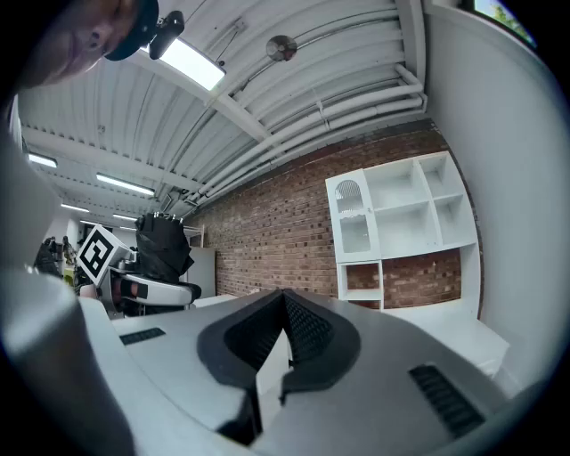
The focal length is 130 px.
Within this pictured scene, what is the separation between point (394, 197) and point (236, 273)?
2111 millimetres

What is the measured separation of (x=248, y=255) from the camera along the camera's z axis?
1792 millimetres

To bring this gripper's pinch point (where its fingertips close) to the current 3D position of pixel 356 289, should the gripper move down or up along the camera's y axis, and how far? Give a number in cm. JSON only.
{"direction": "down", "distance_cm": 50.0}

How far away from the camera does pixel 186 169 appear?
6.833 ft

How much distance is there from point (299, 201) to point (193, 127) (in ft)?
5.475

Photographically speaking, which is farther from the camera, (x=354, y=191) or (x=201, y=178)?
(x=201, y=178)

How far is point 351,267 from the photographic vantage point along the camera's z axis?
1.083 meters

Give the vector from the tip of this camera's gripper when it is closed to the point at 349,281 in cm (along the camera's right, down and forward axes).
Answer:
(56.3, 44.6, 96.1)

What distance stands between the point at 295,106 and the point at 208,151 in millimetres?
1421

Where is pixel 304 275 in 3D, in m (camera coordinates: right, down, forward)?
(0.183, 0.516, 1.316)

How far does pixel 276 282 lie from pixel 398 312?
3.993 feet

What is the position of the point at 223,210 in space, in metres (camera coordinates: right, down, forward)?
(-1.164, -0.268, 2.343)

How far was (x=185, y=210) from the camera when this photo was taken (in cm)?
314.1

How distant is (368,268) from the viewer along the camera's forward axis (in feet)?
3.297

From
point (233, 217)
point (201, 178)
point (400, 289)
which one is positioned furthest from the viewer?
point (201, 178)

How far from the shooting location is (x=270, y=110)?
124.7 cm

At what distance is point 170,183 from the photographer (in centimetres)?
210.9

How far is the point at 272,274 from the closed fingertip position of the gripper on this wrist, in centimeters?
151.9

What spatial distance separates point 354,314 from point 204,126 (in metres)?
2.100

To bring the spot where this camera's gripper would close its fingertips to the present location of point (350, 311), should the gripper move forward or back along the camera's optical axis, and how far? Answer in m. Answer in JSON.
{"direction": "back", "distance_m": 0.038}

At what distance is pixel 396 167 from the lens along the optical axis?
0.784 m

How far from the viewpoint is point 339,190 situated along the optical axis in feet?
3.075

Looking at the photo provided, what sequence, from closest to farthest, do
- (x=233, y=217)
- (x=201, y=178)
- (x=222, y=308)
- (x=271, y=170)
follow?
1. (x=222, y=308)
2. (x=271, y=170)
3. (x=233, y=217)
4. (x=201, y=178)

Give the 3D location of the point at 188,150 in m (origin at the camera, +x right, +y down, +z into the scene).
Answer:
(-1.512, -1.149, 1.656)

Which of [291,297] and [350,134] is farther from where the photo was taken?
[350,134]

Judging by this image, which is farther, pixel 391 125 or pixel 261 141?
pixel 261 141

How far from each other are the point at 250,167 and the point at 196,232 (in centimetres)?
190.0
